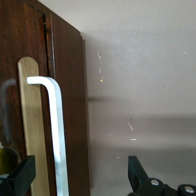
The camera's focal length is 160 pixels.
**Question:** In the gripper frame, how far must I translate up or down so I'm aligned with the pale wood strip at (x=33, y=122)? Report lengths in m. Leave out the unit. Count up as positive.
**Answer:** +0.039

**Question:** I want to point straight at the handle at (x=56, y=122). In my camera view, up or down?
**Answer:** up

**Question:** Horizontal alignment with the pale wood strip at (x=33, y=122) requires moving which way, left or right?
**Answer:** left

**Question:** How far sideways must you move the gripper to be aligned with the handle at (x=56, y=122)? Report lengths in m. Leave out the unit. Use signs: + is right.
**Answer:** -0.024

